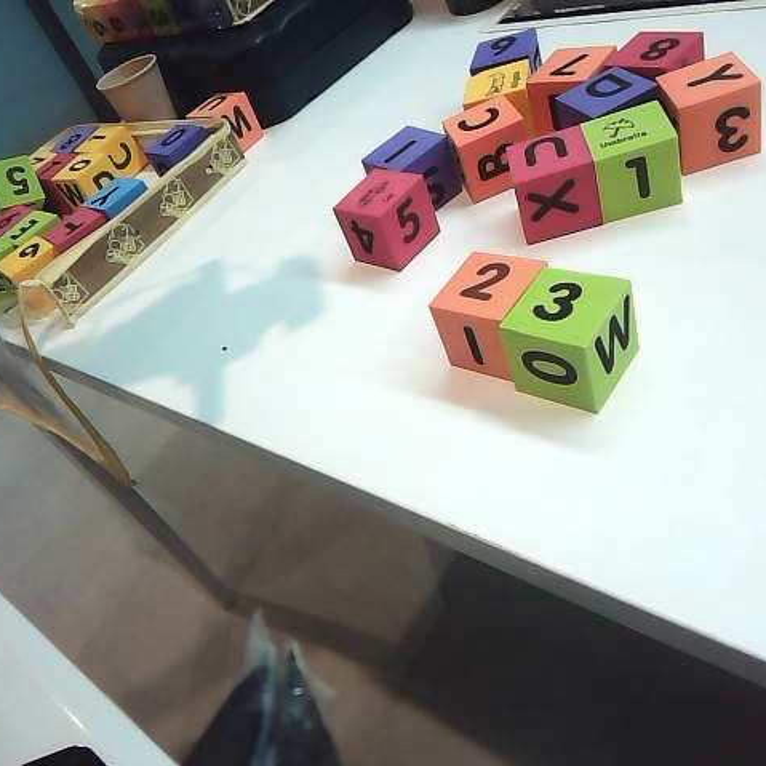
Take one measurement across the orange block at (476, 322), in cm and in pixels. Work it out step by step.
Actual span ≈ 6.8 cm
Endpoints: (464, 366), (497, 254)
Apparent span = sqrt((497 - 464)^2 + (366 - 254)^2) = 117 px
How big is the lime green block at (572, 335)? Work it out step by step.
Actual span ≈ 7.3 cm
Endpoints: (506, 316), (634, 353)
Apparent span = sqrt((634 - 506)^2 + (353 - 316)^2) = 133 px
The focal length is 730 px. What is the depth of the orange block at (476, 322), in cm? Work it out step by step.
Distance from the camera = focal length * actual span / apparent span = 730 * 6.8 / 117 = 42.4 cm
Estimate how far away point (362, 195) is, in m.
0.536
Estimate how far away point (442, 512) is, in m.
0.377
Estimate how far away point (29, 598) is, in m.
1.461
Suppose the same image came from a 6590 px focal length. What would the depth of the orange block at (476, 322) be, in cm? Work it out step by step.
Distance from the camera = focal length * actual span / apparent span = 6590 * 6.8 / 117 = 383.0 cm
